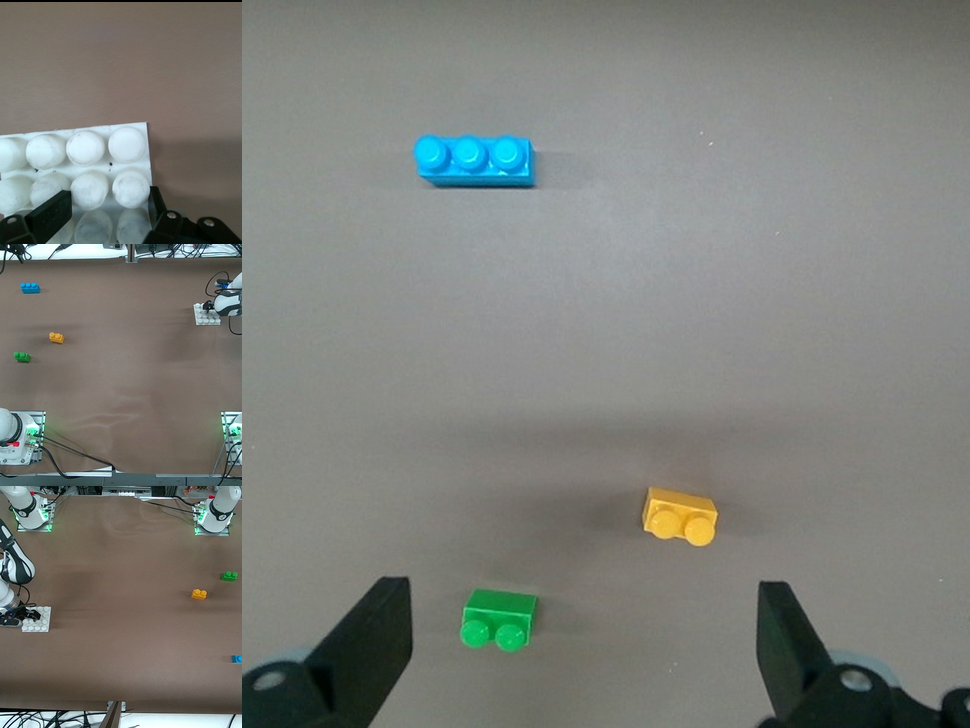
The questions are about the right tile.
Q1. How far does the blue brick at <475, 157> lie from the point of view of this shot?
1) 39.7 in
2) 177.2 in
3) 83.9 in
4) 18.8 in
A1. 4)

Q2. How long is the yellow block at <681, 518>, measured along its longest visible side?
1) 1.6 in
2) 1.0 in
3) 4.2 in
4) 2.6 in
A2. 4)

Q3. Depth to the green brick at <498, 620>, please.
1) 21.0 in
2) 30.9 in
A3. 1)

